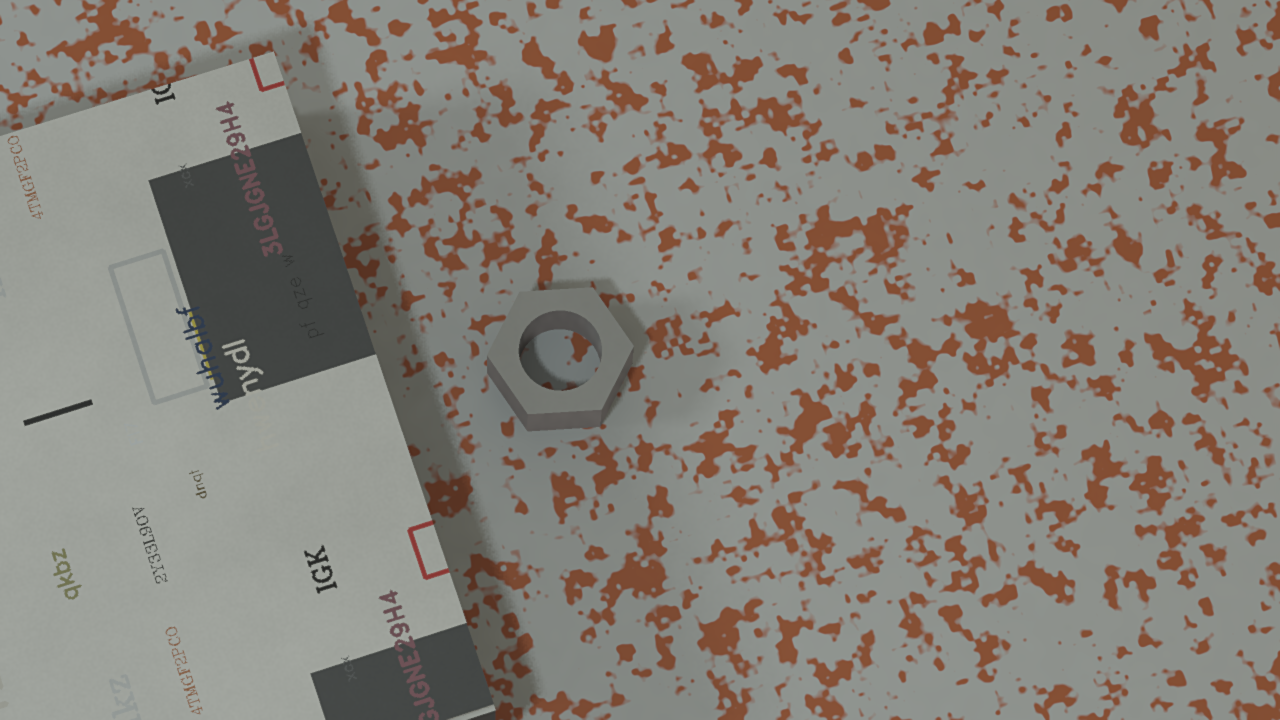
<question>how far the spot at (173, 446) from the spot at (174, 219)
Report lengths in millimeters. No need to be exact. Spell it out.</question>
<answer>Forty-six millimetres.</answer>
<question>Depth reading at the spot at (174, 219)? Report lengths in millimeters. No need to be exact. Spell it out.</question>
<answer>One thousand eight millimetres.</answer>
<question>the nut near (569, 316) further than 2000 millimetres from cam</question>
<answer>No.</answer>
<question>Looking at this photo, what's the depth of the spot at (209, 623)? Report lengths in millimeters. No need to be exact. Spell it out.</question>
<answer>Nine hundred eighty-six millimetres.</answer>
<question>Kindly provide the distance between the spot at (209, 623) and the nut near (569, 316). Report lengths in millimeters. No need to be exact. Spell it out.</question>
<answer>One hundred two millimetres.</answer>
